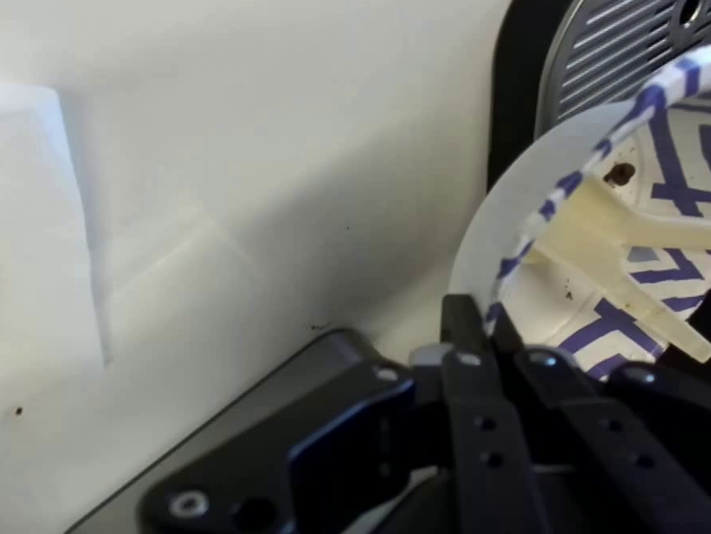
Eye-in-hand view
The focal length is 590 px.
> Is point (467, 41) farther from the camera than point (153, 82), or is it the other way around?
Point (467, 41)
> Would you say point (18, 528) is behind point (308, 429), depth-wise, from the camera's view? True or false?
True
> Compare point (255, 199) with point (476, 240): which one is closer to the camera?
Point (476, 240)
> I'm wondering how far point (308, 429) is from point (461, 52).
27.7 cm
> What distance separates point (461, 52) from the camera?
32.7 cm
